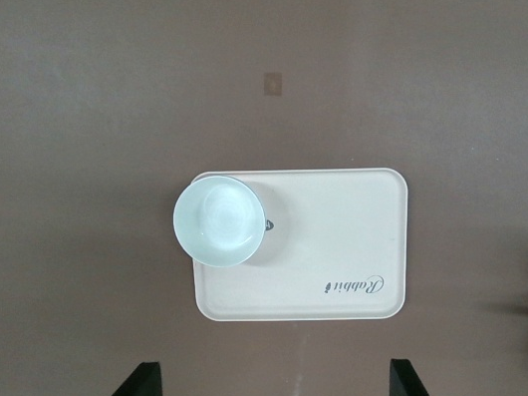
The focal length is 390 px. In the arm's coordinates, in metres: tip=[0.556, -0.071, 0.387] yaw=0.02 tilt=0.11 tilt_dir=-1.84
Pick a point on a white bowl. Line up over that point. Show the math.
White bowl: at (217, 216)
Going straight down, the gripper lands at: (303, 211)
Offset right in the picture ≈ -0.118 m
Offset up in the picture ≈ -0.002 m
Picture right, in the arm's axes = (cos(yaw), sin(yaw)) = (cos(0.02), sin(0.02)) = (1.000, 0.020)
Picture up, in the arm's axes = (-sin(yaw), cos(yaw)) = (-0.020, 1.000)
Move = offset right × picture right + offset up × picture up = -0.118 × (1.000, 0.020) + (-0.002) × (-0.020, 1.000) = (-0.118, -0.004) m
New position = tip + move = (0.556, -0.071) + (-0.118, -0.004) = (0.438, -0.075) m
Length of the move = √((-0.118)² + (-0.004)²) = 0.118 m
Lined up before the move (within 0.02 m)? 0.118 ≥ 0.02, so no
